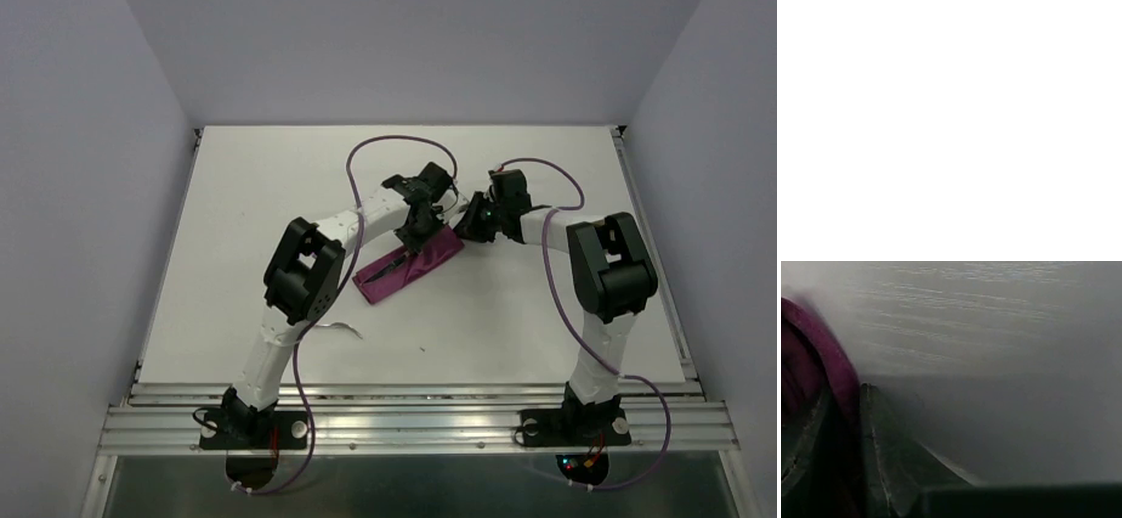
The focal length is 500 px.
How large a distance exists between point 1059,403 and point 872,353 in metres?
0.052

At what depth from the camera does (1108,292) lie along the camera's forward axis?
108 millimetres

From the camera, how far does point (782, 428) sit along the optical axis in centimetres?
10.6

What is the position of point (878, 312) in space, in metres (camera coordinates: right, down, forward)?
(-0.020, -0.021, 0.135)

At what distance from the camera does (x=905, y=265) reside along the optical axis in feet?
0.413

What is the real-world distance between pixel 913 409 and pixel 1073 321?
5.1 cm

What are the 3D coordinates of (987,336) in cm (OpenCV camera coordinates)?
(0.8, -1.3, 12.4)

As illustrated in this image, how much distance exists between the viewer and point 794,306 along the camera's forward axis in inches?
5.68

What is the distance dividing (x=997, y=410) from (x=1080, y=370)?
0.024m

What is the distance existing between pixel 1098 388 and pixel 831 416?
2.72 inches

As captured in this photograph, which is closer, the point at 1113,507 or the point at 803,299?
the point at 1113,507

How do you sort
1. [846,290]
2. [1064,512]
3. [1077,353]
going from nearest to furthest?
[1064,512], [1077,353], [846,290]

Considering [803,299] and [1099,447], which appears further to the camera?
[803,299]

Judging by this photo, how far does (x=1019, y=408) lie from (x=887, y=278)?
4.7cm

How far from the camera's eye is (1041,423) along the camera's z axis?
5.00 inches

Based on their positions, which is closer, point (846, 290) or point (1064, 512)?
point (1064, 512)

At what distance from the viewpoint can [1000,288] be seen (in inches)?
4.63

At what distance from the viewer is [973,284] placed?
0.120 meters

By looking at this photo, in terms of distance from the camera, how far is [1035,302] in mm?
116

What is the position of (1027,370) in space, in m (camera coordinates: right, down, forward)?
(0.017, -0.005, 0.123)

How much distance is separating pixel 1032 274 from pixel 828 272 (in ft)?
0.191

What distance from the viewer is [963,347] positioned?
0.420ft

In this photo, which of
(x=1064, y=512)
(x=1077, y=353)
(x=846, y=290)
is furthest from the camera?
(x=846, y=290)
